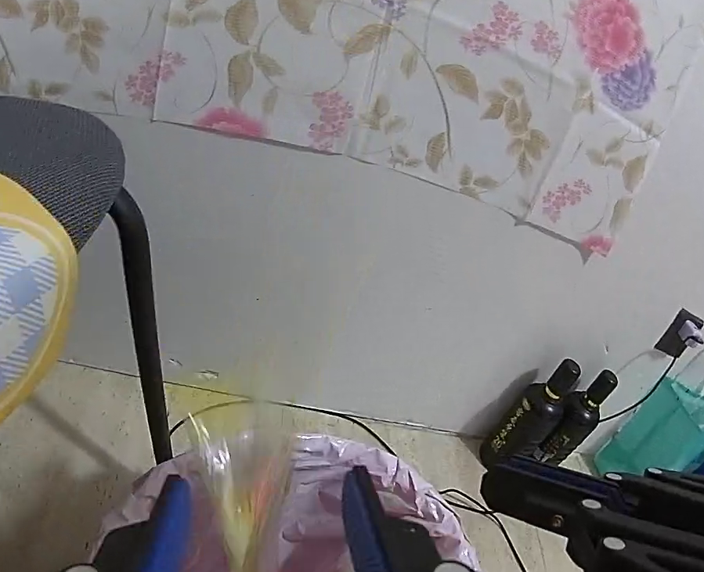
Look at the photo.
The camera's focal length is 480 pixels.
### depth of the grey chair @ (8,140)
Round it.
Close to 0.22 meters.

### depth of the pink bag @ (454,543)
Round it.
Close to 0.32 meters.

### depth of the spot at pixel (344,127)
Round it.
Close to 0.51 meters.

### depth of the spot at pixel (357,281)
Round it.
Close to 0.62 meters.

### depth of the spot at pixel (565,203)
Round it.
Close to 0.58 meters.

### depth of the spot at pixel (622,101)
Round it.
Close to 0.50 meters.

